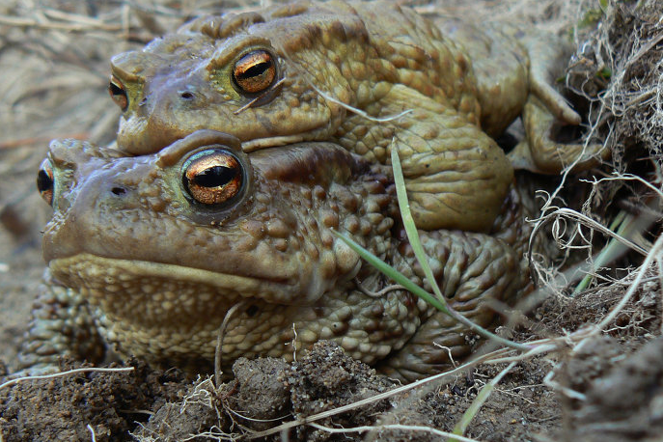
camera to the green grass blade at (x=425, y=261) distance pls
Somewhere near 108 mm.

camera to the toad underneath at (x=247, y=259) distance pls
Somewhere near 111 mm.

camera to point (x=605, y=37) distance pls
Somewhere near 137 mm.

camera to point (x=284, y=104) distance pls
Somewhere near 123 mm.

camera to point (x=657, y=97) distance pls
Somewhere near 122 mm.

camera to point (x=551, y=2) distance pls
Somewhere near 164 mm.

